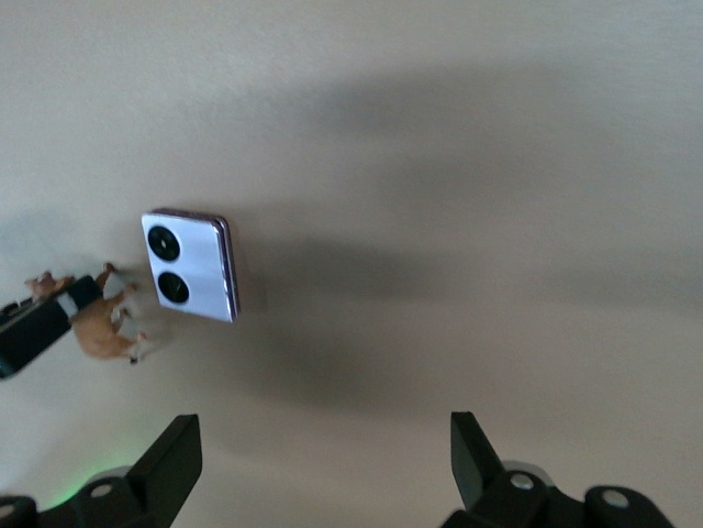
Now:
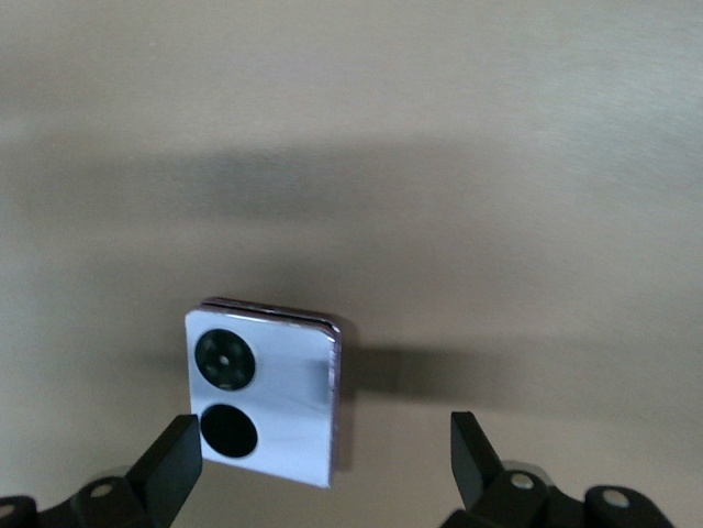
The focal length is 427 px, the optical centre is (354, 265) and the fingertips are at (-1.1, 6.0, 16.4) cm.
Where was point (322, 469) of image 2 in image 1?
[226, 310]
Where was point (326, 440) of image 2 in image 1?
[224, 292]
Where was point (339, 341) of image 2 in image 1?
[225, 233]
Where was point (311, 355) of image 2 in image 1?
[207, 241]
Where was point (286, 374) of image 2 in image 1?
[196, 252]
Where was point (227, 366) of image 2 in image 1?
[165, 247]
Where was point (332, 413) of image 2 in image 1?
[225, 275]
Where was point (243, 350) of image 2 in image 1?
[172, 238]
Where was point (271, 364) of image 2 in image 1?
[188, 246]
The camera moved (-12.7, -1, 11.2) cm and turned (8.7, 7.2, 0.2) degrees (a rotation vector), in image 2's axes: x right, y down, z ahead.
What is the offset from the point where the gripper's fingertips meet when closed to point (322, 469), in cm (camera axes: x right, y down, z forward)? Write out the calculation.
Same point in image 1: (226, 310)
Lens distortion: small
With the camera's turn undone = (226, 310) rotated by (-8.7, -7.2, -0.2) degrees = (160, 382)
Shift in x = 160 - 322 = -162 px
Pixels from centre = 160 - 354 = -194 px
Depth = (focal length × move right - pixels from centre × move ahead) / shift = (427 × (-12.7) - (-194) × 11.2) / (-162) = (-5422.9 - (-2172.8)) / (-162) = -3250.1 / (-162) = 20.1 cm
Right of the camera = (x - centre x) × depth / focal length = (322 - 354) × 20.1 / 427 = -1.5 cm
Down from the camera = (y - centre y) × depth / focal length = (469 - 265) × 20.1 / 427 = 9.6 cm
Offset = (right, down, depth) - fingertips = (-1.5, 9.6, 20.1) - (-1.1, 6.0, 16.4) = (-0.4, 3.6, 3.7) cm
Would closing now pinch that exact spot? no
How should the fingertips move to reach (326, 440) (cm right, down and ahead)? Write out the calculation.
Same point in image 1: (224, 292)
Lens distortion: small
With the camera's turn undone = (224, 292) rotated by (-8.7, -7.2, -0.2) degrees = (159, 362)
Shift in x = 159 - 326 = -167 px
Pixels from centre = 159 - 354 = -195 px
Depth = (focal length × move right - pixels from centre × move ahead) / shift = (427 × (-12.7) - (-195) × 11.2) / (-167) = (-5422.9 - (-2184)) / (-167) = -3238.9 / (-167) = 19.4 cm
Right of the camera = (x - centre x) × depth / focal length = (326 - 354) × 19.4 / 427 = -1.3 cm
Down from the camera = (y - centre y) × depth / focal length = (440 - 265) × 19.4 / 427 = 8.0 cm
Offset = (right, down, depth) - fingertips = (-1.3, 8.0, 19.4) - (-1.1, 6.0, 16.4) = (-0.2, 2.0, 3.0) cm
Would closing now pinch that exact spot? no
